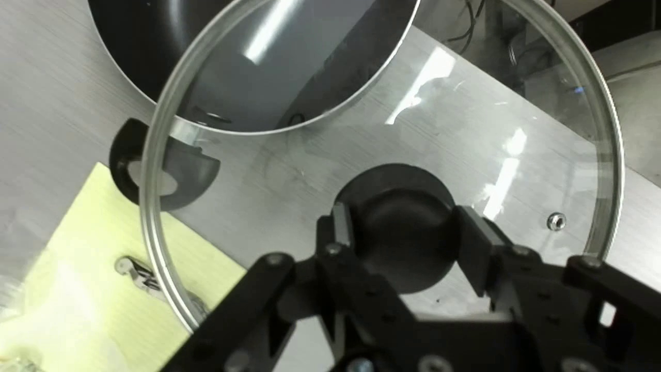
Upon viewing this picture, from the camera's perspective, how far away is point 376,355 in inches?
3.23

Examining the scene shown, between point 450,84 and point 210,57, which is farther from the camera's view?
point 450,84

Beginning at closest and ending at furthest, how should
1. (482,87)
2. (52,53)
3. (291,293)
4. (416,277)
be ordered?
(291,293) → (416,277) → (482,87) → (52,53)

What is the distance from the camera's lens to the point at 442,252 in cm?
15.2

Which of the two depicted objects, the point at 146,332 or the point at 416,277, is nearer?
the point at 416,277

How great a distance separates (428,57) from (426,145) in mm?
84

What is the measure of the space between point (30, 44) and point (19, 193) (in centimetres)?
16.4

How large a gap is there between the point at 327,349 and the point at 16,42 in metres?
0.47

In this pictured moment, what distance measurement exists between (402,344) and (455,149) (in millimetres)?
315

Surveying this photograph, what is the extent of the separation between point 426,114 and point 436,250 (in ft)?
0.80

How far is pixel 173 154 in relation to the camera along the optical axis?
0.685ft

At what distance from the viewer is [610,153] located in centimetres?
19.1

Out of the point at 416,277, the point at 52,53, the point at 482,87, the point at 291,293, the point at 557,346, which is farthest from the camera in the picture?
the point at 52,53

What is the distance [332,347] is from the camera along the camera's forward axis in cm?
11.8

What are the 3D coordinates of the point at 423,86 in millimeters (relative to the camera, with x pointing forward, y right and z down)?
(365, 87, -98)

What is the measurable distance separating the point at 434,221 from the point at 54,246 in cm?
45.5

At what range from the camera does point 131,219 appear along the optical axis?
0.41 m

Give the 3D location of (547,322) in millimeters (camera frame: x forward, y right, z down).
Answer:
(88, 50, 31)

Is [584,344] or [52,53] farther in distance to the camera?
[52,53]

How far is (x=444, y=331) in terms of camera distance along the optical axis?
92mm

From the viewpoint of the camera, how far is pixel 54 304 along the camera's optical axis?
43.8 centimetres

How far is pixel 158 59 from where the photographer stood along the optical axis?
0.37 metres

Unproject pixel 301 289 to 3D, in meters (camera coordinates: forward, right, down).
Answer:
(0.115, -0.009, 0.031)
